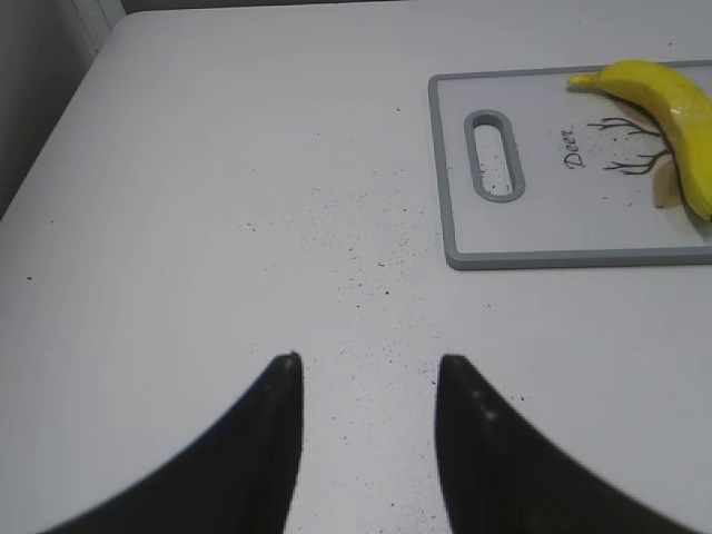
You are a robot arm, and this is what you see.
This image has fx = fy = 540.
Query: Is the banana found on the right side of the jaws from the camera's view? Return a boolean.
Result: true
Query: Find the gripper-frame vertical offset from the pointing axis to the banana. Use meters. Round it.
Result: 0.03 meters up
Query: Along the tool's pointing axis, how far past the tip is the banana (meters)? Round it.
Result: 0.36 meters
